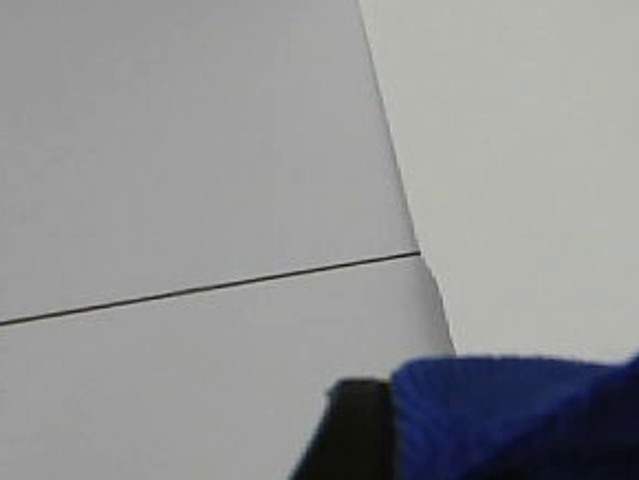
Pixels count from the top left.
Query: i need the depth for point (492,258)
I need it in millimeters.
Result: 1043
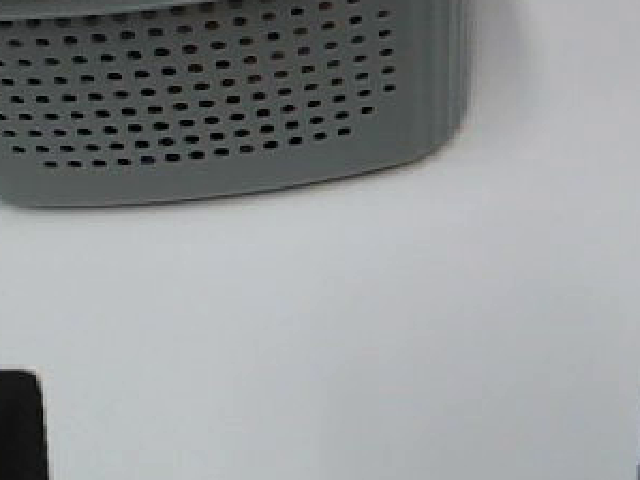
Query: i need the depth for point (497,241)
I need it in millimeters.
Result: 438
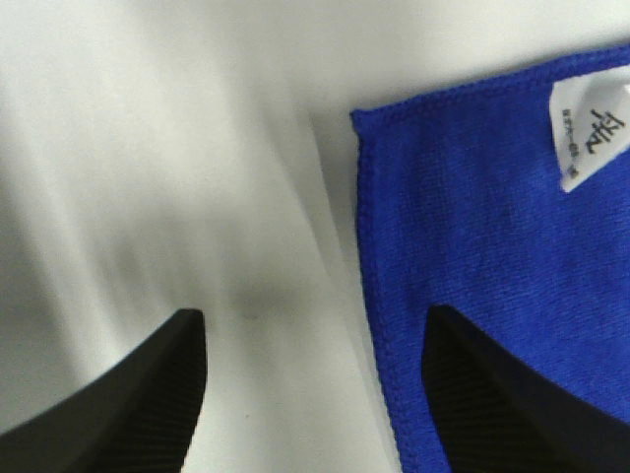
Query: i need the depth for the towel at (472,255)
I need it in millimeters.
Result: 143
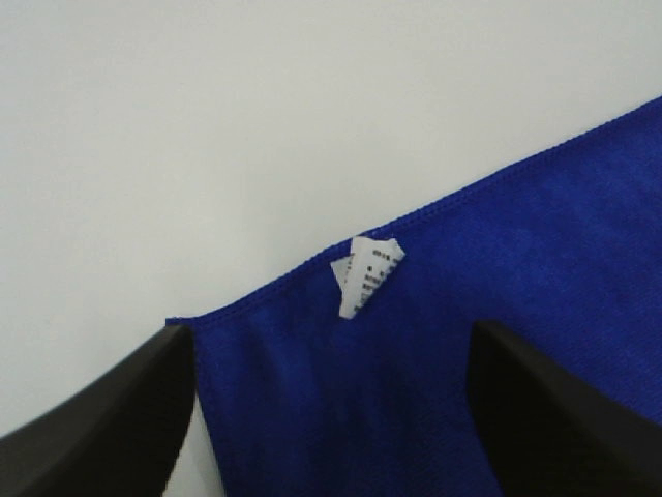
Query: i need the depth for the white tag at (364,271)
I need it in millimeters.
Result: 172
